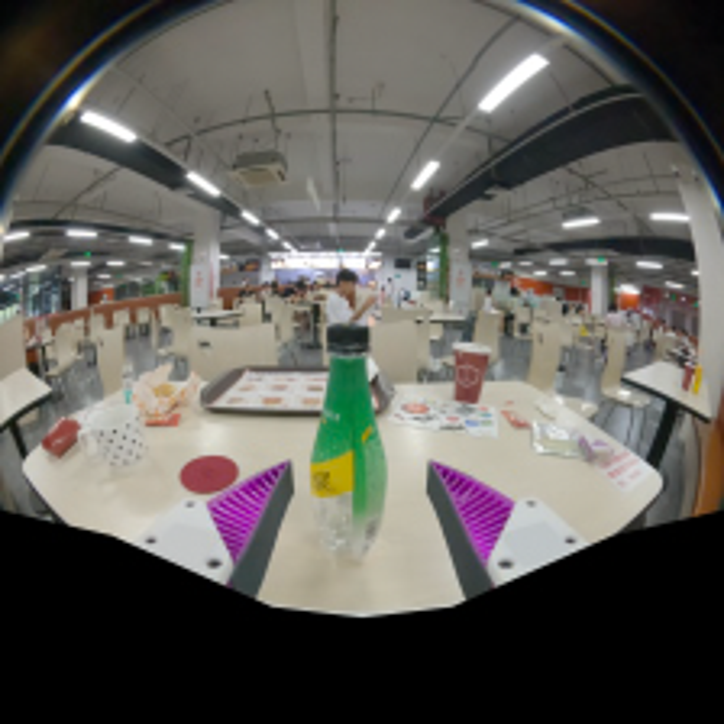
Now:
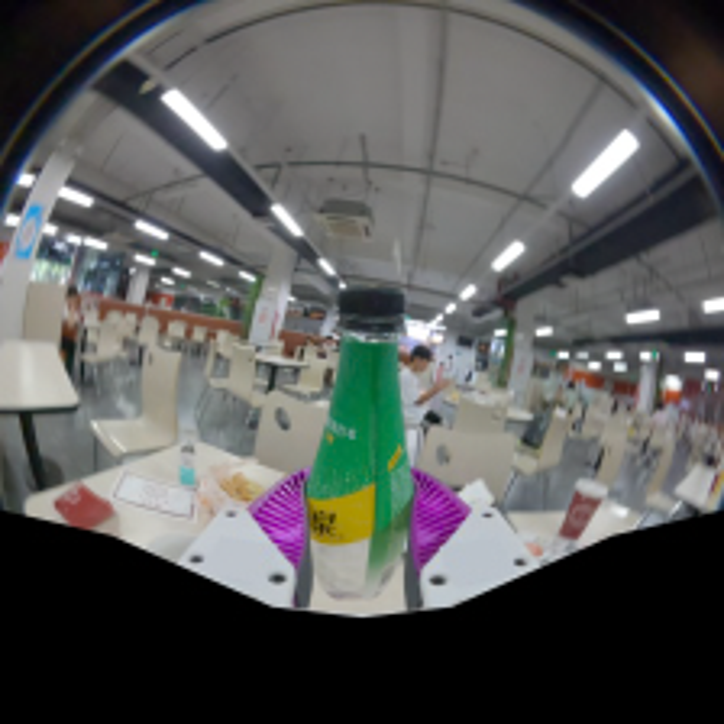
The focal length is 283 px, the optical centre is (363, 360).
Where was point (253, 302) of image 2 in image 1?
[187, 269]
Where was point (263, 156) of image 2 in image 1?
[172, 133]
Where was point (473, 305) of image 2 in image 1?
[404, 227]
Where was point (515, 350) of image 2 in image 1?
[452, 264]
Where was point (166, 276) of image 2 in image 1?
[102, 271]
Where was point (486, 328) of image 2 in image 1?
[421, 247]
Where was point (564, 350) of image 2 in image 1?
[505, 261]
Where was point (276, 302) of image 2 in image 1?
[209, 263]
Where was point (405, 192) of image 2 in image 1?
[314, 132]
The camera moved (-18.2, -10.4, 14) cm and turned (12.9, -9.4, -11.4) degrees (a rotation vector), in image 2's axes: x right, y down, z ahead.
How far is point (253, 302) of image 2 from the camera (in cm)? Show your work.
In image 1: (187, 269)
Lens distortion: too large to triangulate
Estimated depth ≈ 607.1 cm
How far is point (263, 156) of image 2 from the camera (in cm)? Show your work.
In image 1: (172, 133)
Lens distortion: too large to triangulate
Estimated depth ≈ 315.0 cm
